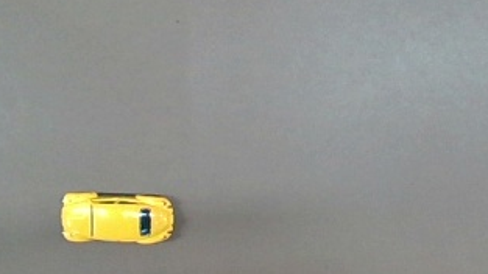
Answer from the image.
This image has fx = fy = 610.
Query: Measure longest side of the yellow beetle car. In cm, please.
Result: 10.3 cm
